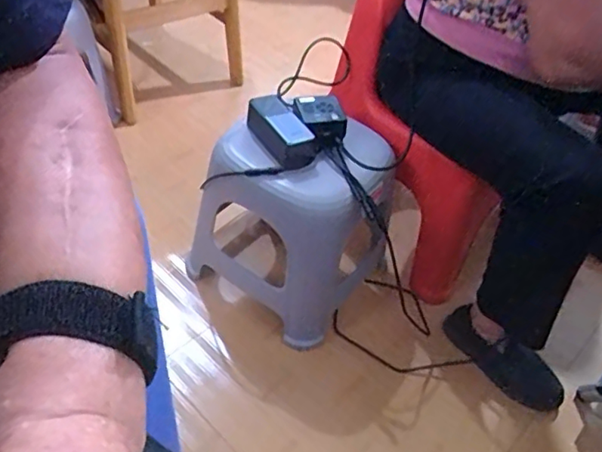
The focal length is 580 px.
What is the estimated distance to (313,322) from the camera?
3.255ft

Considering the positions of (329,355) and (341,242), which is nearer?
(341,242)

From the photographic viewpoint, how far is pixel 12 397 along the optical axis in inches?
7.07

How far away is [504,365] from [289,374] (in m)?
0.39

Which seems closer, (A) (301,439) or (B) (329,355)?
(A) (301,439)

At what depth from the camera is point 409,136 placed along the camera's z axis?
99.7cm

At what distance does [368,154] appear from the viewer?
93.2 cm

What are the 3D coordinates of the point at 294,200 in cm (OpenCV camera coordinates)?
(-1.0, -3.9, 88.8)

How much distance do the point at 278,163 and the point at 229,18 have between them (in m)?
0.75

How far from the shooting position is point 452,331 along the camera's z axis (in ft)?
3.58

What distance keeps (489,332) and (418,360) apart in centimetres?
14.5

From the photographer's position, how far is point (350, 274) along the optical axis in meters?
1.18

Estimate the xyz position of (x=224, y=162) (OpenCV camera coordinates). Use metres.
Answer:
(-0.122, -0.101, 0.920)

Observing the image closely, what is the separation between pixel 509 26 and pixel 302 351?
621 mm

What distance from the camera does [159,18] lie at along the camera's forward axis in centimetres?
168.5

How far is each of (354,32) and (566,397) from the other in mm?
756

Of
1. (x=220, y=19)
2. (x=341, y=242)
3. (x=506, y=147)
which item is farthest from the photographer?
(x=220, y=19)

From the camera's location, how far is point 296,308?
0.99 metres

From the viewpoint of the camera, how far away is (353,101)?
1.08m

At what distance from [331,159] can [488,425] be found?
0.53 meters

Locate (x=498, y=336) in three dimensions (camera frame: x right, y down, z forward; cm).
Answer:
(35.3, 19.8, 103.2)

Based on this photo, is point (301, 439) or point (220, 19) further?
point (220, 19)

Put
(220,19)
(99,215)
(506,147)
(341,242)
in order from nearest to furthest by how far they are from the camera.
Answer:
(99,215) → (341,242) → (506,147) → (220,19)
